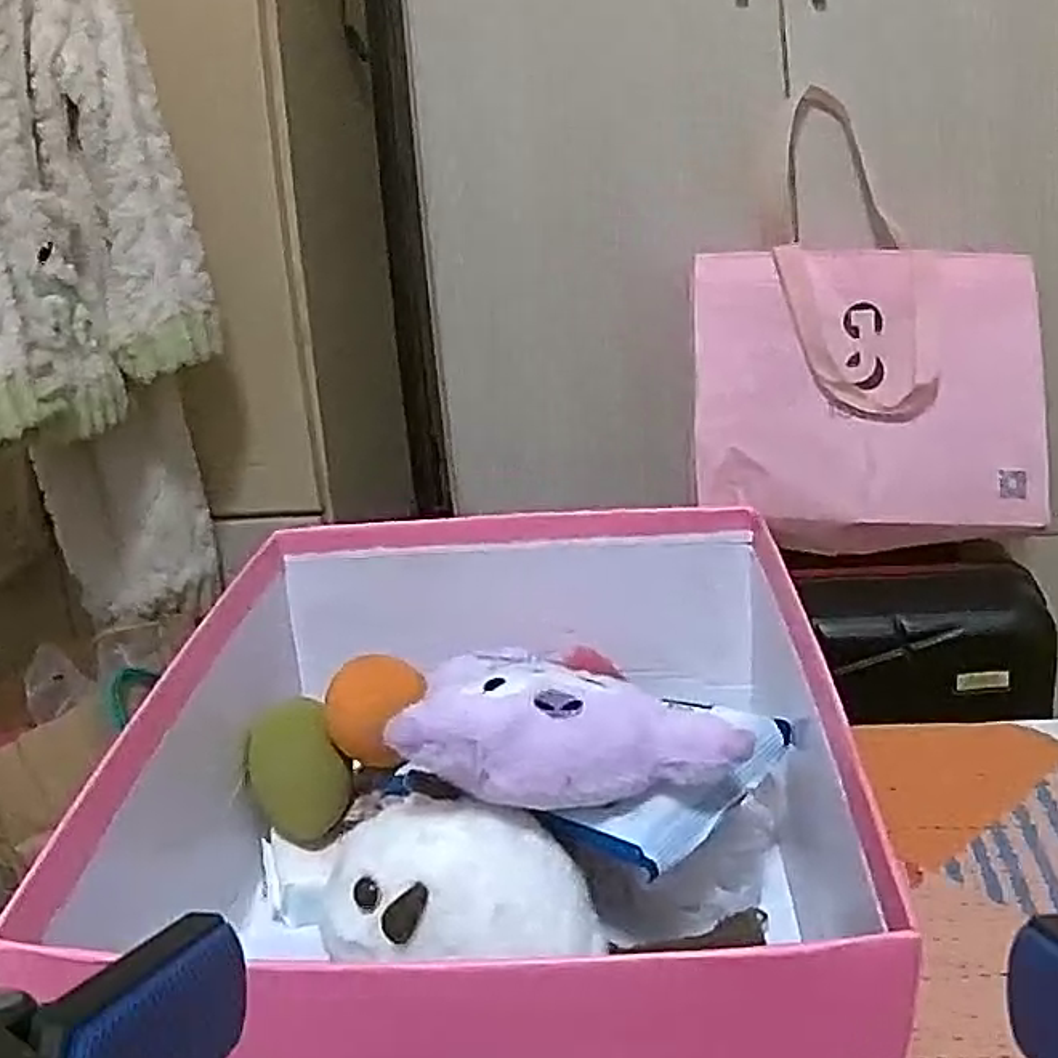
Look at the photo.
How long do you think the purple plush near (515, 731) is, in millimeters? Roughly 92 mm
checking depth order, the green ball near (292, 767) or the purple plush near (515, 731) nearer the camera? The purple plush
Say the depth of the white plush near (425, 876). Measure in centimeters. Roughly 33.7 cm
